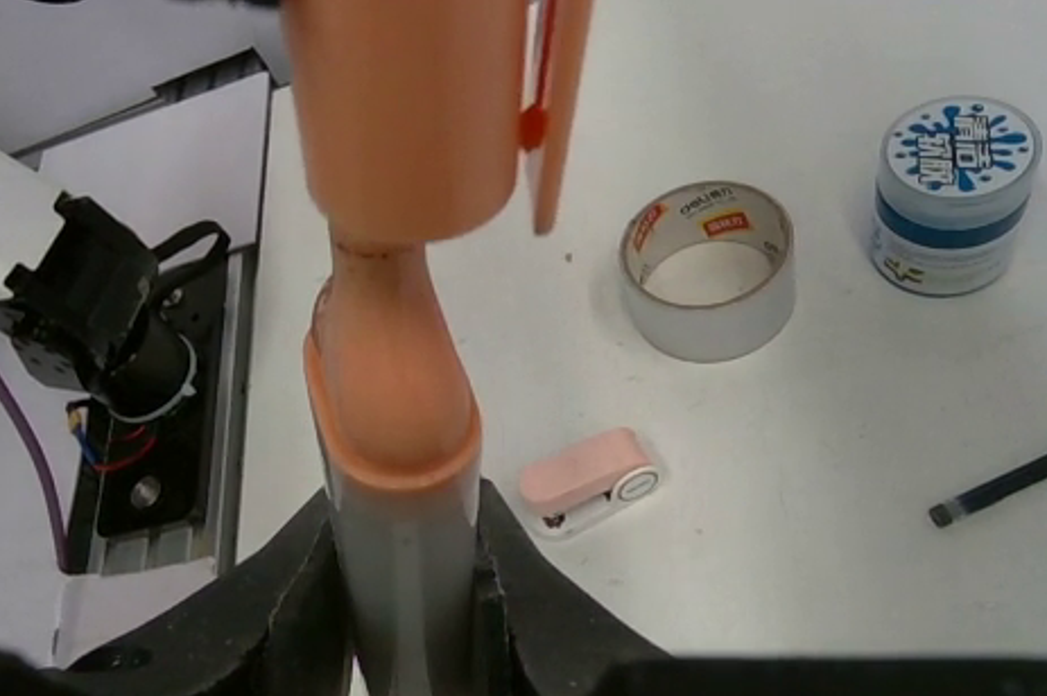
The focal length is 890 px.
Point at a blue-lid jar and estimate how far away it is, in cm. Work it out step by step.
Pixel: (962, 157)
Opposite edges: (929, 295), (973, 97)
Apparent size = √((973 - 929)² + (295 - 97)²) = 203 px
Actual size ≈ 9.2 cm
Distance = focal length · actual size / apparent size = 890 · 9.2 / 203 = 40.3 cm
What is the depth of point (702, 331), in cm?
43.3
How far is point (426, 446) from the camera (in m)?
0.08
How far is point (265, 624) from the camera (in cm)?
8.4
